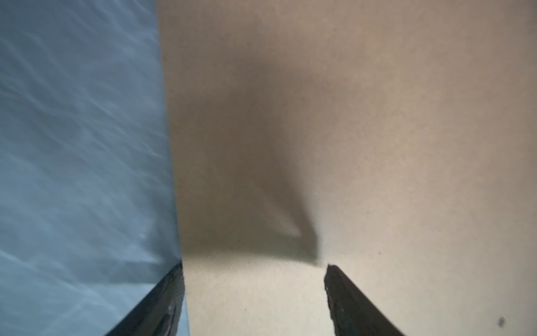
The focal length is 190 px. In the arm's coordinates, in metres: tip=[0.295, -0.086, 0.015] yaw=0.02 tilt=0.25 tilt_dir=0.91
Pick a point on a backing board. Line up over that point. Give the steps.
Backing board: at (378, 116)
Going straight down, the gripper lands at: (255, 270)
Offset right in the picture ≈ 0.056 m
Offset up in the picture ≈ 0.073 m
Picture right, in the arm's axes = (cos(yaw), sin(yaw)) = (cos(0.02), sin(0.02)) = (1.000, 0.020)
Picture up, in the arm's axes = (-sin(yaw), cos(yaw)) = (-0.020, 1.000)
Move = offset right · picture right + offset up · picture up = 0.056 · (1.000, 0.020) + 0.073 · (-0.020, 1.000) = (0.055, 0.074) m
New position = tip + move = (0.295, -0.086) + (0.055, 0.074) = (0.350, -0.012) m
Distance to move = √(0.055² + 0.074²) = 0.092 m
Lined up before moving (within 0.02 m)? 0.092 ≥ 0.02, so no
